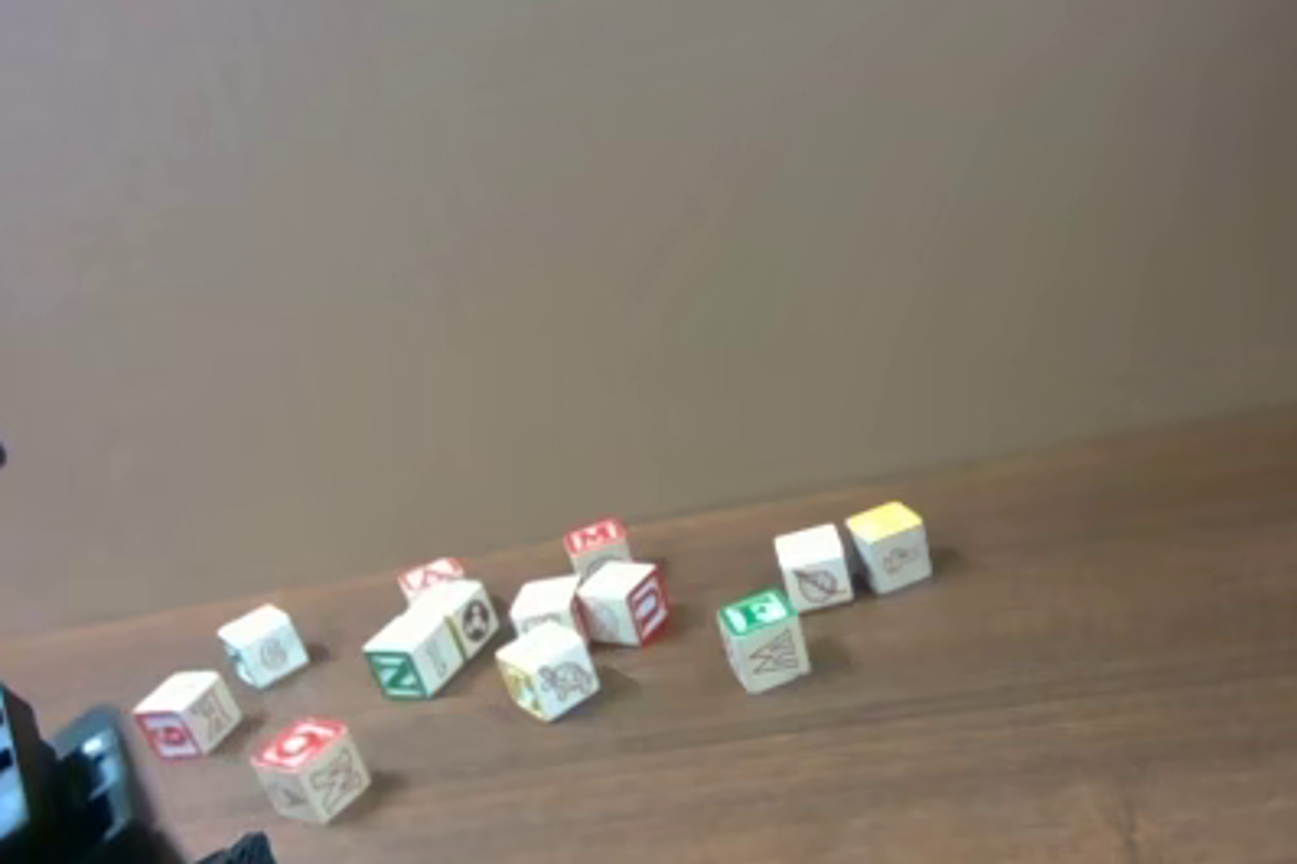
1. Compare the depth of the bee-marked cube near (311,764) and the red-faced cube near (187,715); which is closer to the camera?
The bee-marked cube
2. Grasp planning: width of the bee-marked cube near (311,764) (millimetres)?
40 millimeters
